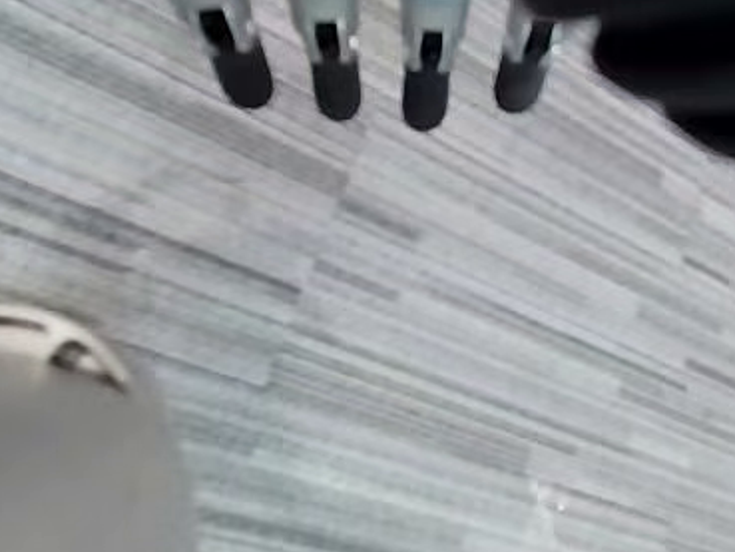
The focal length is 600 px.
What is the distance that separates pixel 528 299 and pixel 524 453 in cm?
17.3

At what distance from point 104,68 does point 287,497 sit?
42.0cm

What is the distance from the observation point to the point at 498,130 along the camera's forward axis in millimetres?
676

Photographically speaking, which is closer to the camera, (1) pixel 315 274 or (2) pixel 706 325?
(1) pixel 315 274

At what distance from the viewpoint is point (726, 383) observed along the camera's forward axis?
79.6 centimetres

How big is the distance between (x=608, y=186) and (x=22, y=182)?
62.6 centimetres

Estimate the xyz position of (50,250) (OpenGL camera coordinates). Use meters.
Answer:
(-0.260, 0.023, -0.522)

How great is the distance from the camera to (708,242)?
2.597 feet

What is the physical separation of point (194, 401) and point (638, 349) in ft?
1.739

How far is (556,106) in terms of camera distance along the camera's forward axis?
0.705m

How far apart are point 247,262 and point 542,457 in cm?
40.1

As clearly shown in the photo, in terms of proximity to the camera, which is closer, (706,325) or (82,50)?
(82,50)

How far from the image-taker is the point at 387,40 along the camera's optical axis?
2.061 feet

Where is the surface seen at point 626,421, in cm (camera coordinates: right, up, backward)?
(32.2, -18.1, -73.4)

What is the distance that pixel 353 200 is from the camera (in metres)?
0.614

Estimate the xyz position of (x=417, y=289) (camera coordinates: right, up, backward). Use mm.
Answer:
(52, -15, -638)

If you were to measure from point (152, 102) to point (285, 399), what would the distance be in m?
0.298

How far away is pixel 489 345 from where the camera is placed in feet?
2.190

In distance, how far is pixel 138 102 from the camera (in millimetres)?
544

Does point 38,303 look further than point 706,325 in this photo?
No

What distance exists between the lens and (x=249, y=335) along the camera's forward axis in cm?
57.7
